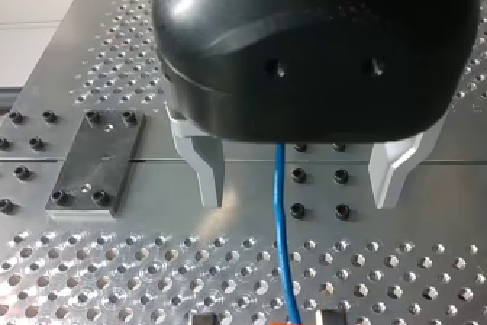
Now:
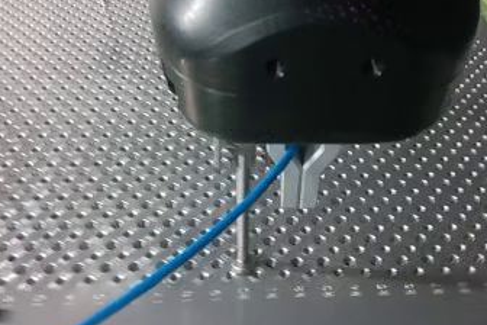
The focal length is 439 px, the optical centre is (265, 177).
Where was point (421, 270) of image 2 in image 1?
out of view
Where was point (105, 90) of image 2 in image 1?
out of view
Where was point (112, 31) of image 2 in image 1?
out of view
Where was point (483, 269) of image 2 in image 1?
out of view
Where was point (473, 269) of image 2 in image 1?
out of view
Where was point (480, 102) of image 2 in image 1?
out of view
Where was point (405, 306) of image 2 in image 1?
out of view
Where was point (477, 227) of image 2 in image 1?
out of view
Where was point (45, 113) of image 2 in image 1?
out of view
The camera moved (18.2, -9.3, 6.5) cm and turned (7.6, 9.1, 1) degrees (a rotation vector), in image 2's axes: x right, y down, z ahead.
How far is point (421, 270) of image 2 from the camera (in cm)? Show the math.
In image 1: out of view, so can't triangulate
Depth by eye ≈ 33.0 cm
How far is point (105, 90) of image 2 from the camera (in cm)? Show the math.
In image 1: out of view, so can't triangulate
Depth by eye ≈ 47.8 cm
